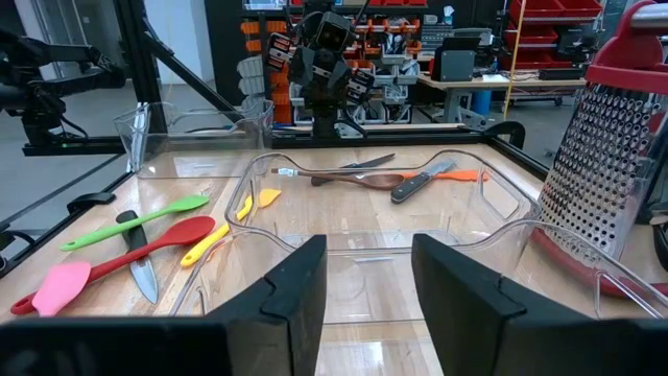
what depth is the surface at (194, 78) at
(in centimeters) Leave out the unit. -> 67.6
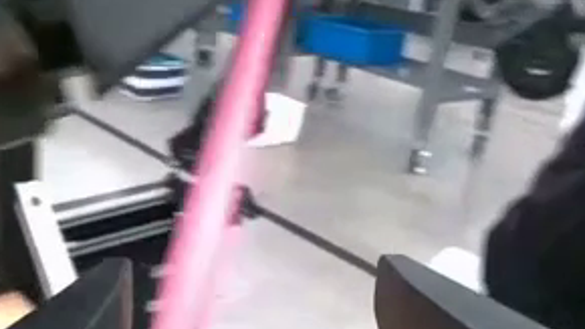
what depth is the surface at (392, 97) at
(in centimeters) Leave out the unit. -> 511.8
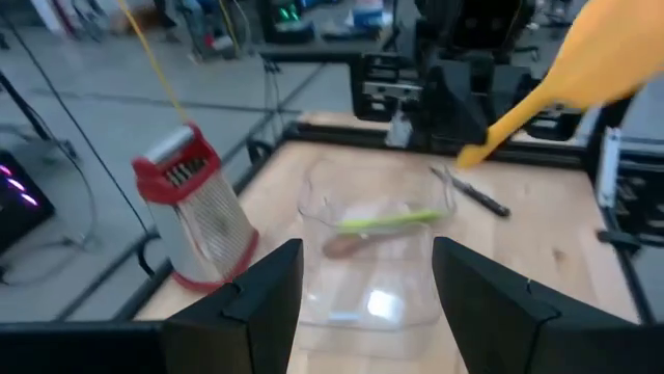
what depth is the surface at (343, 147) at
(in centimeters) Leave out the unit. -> 88.7
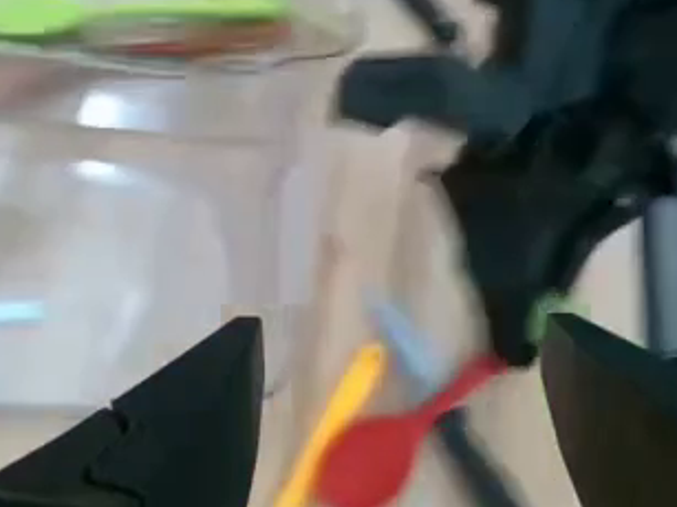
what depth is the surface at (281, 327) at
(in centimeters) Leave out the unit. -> 40.9
